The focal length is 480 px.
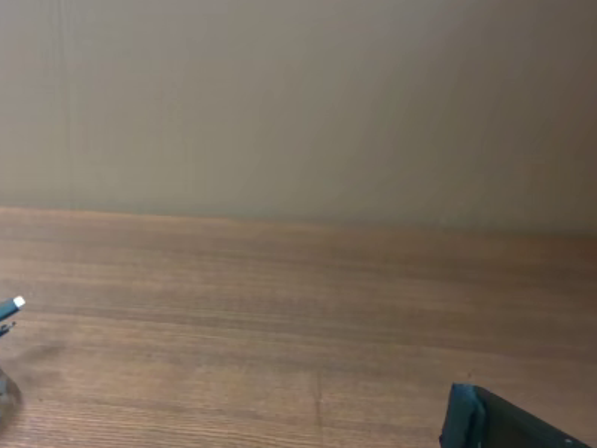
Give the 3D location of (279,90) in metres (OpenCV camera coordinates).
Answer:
(-0.025, -0.161, 0.586)

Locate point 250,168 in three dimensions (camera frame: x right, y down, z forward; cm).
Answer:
(-6.3, -7.1, 62.2)

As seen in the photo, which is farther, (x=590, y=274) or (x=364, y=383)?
(x=590, y=274)

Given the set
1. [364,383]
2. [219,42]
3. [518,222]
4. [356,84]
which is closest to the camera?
[364,383]

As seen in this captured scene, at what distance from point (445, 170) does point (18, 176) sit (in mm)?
556

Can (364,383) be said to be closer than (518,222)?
Yes

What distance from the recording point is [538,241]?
65.9 centimetres

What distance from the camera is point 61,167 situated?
23.39 inches

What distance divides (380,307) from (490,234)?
260mm

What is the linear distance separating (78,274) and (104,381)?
165 mm

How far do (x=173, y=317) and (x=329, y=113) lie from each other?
1.055ft

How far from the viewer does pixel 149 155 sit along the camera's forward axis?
23.65 inches

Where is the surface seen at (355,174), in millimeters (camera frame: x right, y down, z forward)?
(70, -63, 639)

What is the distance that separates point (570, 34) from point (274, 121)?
34.3 centimetres

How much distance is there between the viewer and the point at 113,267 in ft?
1.604

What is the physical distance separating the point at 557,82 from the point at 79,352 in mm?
599

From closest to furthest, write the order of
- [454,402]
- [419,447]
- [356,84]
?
[454,402] < [419,447] < [356,84]

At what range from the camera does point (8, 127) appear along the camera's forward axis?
1.856 feet

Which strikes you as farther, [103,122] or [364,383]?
[103,122]

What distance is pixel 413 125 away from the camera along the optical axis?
62.0cm

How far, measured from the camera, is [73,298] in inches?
16.81

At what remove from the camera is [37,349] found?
14.15 inches

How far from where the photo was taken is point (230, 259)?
0.531 metres
